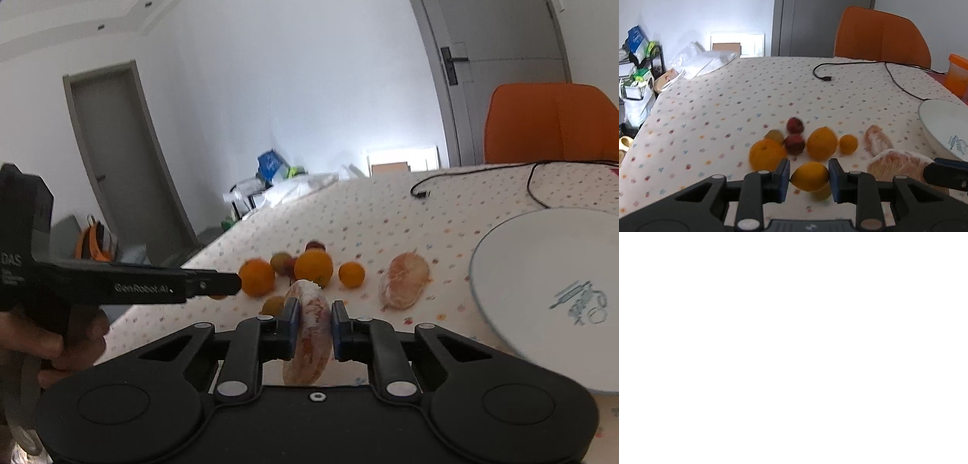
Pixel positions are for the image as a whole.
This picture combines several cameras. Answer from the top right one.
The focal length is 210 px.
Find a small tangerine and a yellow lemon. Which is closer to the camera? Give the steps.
Small tangerine: at (847, 143), depth ≈ 25.9 cm
Yellow lemon: at (809, 175), depth ≈ 13.8 cm
Comparison: 13.8 < 25.9
Closer: yellow lemon
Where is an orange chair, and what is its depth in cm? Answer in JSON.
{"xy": [880, 38], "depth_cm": 82.9}
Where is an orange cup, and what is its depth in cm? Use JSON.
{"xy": [959, 74], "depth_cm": 48.9}
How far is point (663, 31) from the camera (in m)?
1.356
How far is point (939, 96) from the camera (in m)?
0.476
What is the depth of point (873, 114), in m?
0.358
